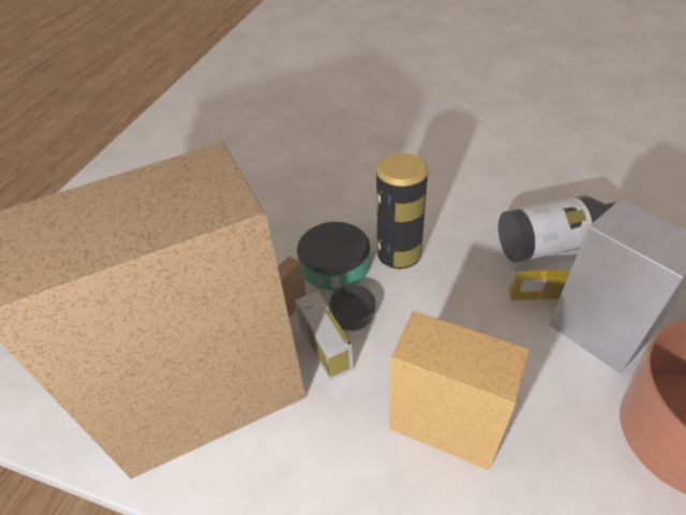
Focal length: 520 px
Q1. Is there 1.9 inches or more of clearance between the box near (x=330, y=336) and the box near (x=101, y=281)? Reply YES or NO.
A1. NO.

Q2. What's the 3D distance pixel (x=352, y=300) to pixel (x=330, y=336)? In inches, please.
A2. 3.7

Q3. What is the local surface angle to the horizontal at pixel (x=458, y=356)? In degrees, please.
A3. 0

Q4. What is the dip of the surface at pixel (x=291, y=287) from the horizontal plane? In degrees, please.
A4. 90

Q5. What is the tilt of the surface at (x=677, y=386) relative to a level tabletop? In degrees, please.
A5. 0

